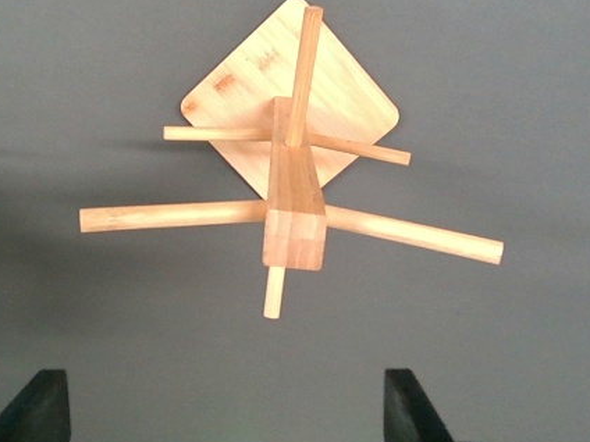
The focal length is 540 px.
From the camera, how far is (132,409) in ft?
2.143

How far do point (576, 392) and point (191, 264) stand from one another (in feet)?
1.541

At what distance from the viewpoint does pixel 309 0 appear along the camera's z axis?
0.506m

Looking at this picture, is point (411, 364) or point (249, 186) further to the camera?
point (411, 364)

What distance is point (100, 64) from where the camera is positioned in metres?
0.520

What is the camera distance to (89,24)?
1.663 feet

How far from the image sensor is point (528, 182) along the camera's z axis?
0.572 meters

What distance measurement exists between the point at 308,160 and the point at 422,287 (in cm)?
35.2

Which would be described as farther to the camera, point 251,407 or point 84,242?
point 251,407

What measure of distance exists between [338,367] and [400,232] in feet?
1.424

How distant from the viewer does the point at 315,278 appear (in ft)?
1.974

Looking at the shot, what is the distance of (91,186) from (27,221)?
86 mm

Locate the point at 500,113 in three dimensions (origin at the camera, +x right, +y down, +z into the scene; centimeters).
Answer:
(20.3, -10.8, 54.7)

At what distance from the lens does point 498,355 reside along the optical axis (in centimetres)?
63.8

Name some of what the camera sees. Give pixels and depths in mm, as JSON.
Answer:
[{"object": "rack", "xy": [288, 181], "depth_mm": 257}]

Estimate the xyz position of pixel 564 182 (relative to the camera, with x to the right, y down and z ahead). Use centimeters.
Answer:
(27.6, -4.0, 57.3)

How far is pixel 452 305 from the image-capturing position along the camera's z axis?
0.616 m

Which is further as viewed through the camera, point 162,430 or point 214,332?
point 162,430
